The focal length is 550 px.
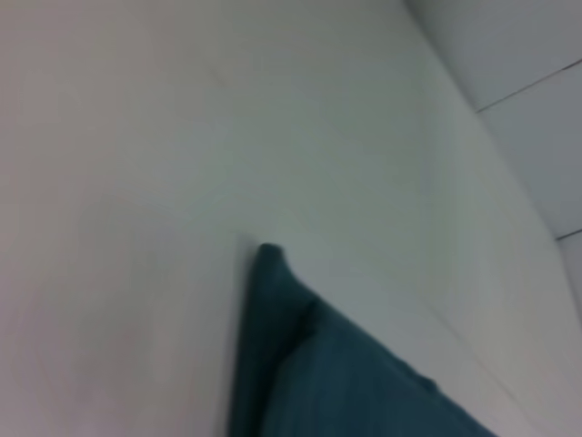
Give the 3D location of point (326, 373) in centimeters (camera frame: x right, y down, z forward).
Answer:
(2.2, 8.1, 29.9)

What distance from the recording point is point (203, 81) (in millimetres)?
327

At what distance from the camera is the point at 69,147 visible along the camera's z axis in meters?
0.23

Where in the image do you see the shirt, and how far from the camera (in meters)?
[272,263], 0.302 meters

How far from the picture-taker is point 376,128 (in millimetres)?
544

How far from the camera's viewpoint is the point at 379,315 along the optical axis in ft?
1.28

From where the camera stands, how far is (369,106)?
55.2 cm

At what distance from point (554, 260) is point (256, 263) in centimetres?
93.6

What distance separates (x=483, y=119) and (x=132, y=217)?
0.88 meters

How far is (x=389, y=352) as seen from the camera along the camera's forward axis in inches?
14.98

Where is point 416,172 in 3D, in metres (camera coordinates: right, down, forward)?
(0.141, -0.053, 0.593)

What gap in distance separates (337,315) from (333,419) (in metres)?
0.07

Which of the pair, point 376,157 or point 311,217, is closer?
point 311,217

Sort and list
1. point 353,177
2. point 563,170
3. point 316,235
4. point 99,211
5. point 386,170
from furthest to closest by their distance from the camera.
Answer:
point 563,170 > point 386,170 > point 353,177 > point 316,235 > point 99,211

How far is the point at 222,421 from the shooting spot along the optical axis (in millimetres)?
236

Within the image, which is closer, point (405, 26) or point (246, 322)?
point (246, 322)

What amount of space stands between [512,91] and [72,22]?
33.78 inches

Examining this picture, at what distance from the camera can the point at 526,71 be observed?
3.031 feet
